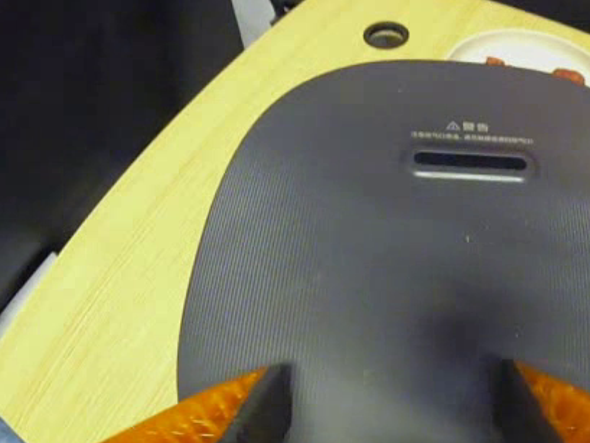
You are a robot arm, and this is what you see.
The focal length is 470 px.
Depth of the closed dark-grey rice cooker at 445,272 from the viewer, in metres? about 0.155 metres
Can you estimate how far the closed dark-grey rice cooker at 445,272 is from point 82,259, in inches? about 16.1 inches
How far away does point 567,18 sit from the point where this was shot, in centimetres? about 48.7 centimetres
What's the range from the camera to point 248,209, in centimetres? about 18.2 centimetres
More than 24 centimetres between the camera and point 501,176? no
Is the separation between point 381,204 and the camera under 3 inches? no
